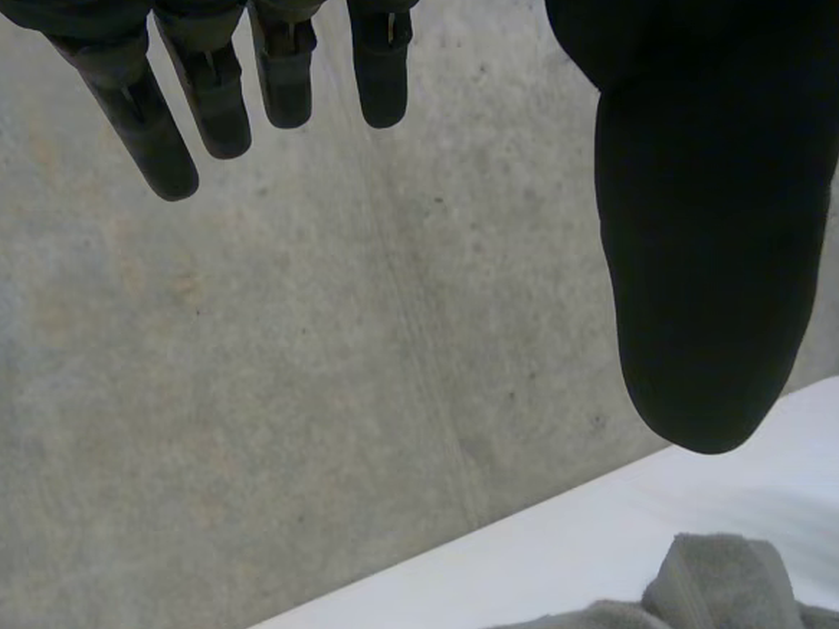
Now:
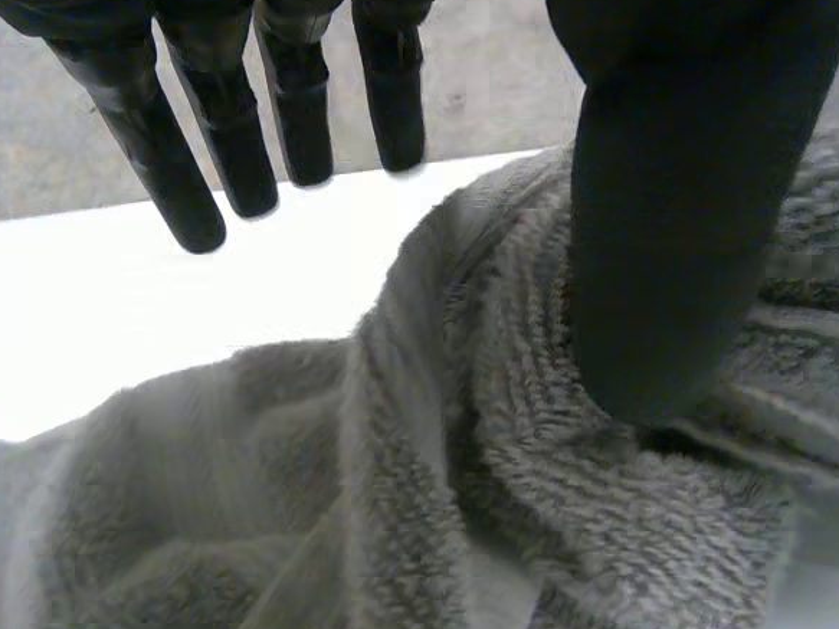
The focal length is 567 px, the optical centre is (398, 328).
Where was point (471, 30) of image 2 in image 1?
[595, 363]
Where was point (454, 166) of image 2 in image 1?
[611, 483]
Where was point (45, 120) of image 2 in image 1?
[264, 538]
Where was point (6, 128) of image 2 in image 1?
[236, 553]
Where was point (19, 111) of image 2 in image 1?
[245, 537]
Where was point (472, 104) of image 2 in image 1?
[612, 420]
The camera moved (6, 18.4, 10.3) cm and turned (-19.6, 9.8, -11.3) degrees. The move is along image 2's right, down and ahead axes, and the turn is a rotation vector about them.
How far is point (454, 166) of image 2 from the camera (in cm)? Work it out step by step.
Same point in image 1: (611, 483)
Lens distortion: small
With the camera's turn undone = (611, 483) rotated by (19.6, -9.8, 11.3) degrees = (487, 310)
Disparity in y = 310 - 166 = 144 px
Pixels from centre = 310 - 328 = -18 px
Depth = (focal length · move down - pixels from centre · move ahead) / disparity = (567 · 18.4 - (-18) · 10.3) / 144 = (10432.8 - (-185.4)) / 144 = 10618.2 / 144 = 73.7 cm
